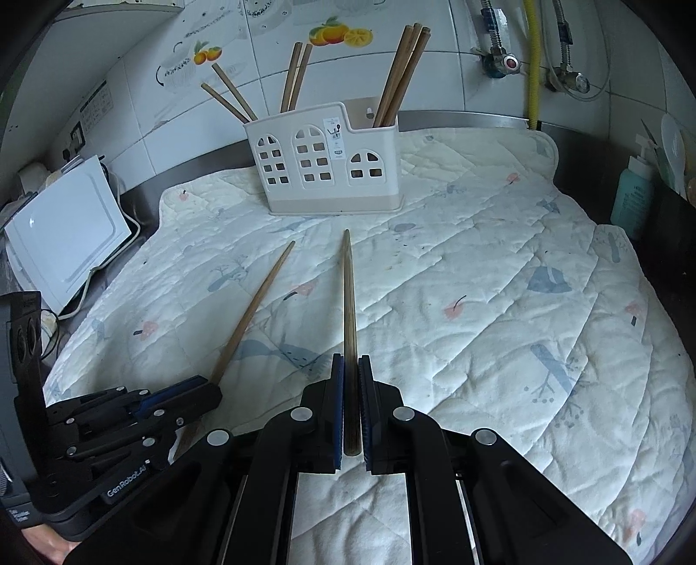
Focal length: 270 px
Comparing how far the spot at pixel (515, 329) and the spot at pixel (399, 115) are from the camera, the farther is the spot at pixel (399, 115).
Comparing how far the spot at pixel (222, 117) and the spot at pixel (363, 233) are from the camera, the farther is the spot at pixel (222, 117).
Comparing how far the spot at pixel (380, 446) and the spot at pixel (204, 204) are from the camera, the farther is the spot at pixel (204, 204).
